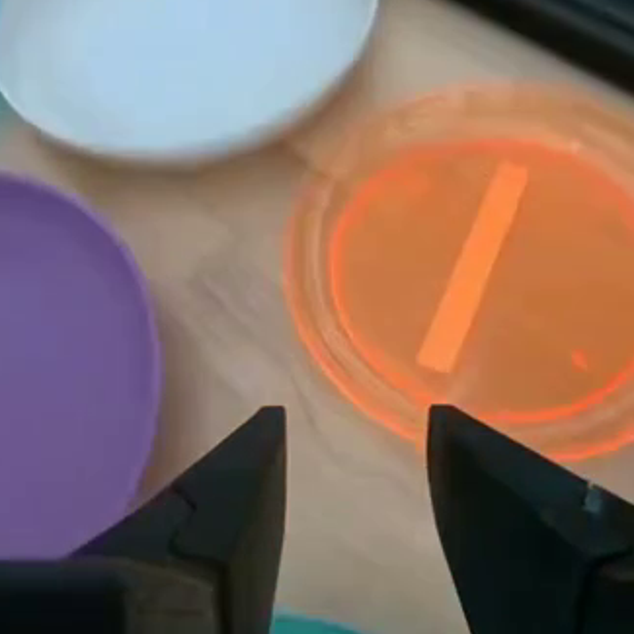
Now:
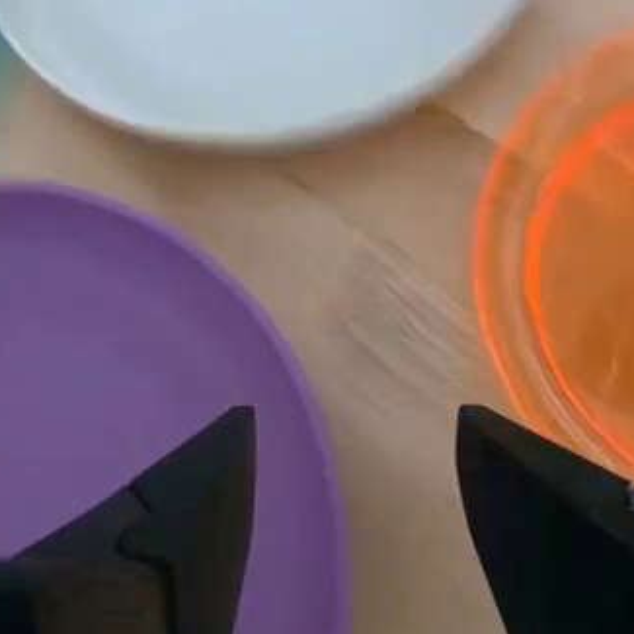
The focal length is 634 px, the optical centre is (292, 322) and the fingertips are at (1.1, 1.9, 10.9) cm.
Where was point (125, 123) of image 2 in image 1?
[70, 144]
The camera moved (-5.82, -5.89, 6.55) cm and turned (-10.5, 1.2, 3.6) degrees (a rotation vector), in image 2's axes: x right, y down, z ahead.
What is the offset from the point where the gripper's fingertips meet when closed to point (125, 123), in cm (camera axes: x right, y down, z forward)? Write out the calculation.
In image 1: (70, 144)
Lens distortion: small
Corrected for the turn = (70, 144) rotated by (10.5, -1.2, -3.6) degrees = (23, 25)
Disparity in x = 23 - 125 = -102 px
Pixels from centre = 23 - 292 = -269 px
Depth = (focal length · move right - pixels from centre · move ahead) / disparity = (634 · (-5.82) - (-269) · 6.55) / (-102) = (-3689.88 - (-1761.95)) / (-102) = -1927.93 / (-102) = 18.9 cm
Right of the camera = (x - centre x) · depth / focal length = (125 - 292) · 18.9 / 634 = -5.0 cm
Down from the camera = (y - centre y) · depth / focal length = (123 - 322) · 18.9 / 634 = -5.9 cm
From the fingertips = (right, down, depth) - fingertips = (-5.0, -5.9, 18.9) - (1.1, 1.9, 10.9) = (-6.1, -7.8, 8.0) cm
Would closing now pinch that exact spot? no
